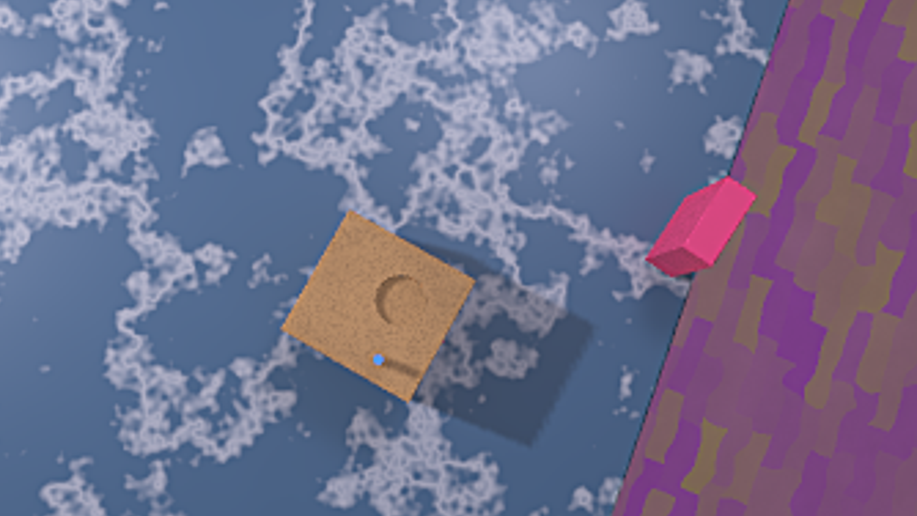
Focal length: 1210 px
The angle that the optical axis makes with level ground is 84 degrees.
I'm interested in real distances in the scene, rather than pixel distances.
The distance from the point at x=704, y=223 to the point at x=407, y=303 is 16.9 centimeters.
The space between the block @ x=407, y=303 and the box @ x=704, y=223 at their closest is 11.3 centimeters.
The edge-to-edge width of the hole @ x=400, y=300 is 2.8 centimeters.
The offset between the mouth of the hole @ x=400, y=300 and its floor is 0.5 centimeters.
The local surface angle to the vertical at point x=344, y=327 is 90 degrees.
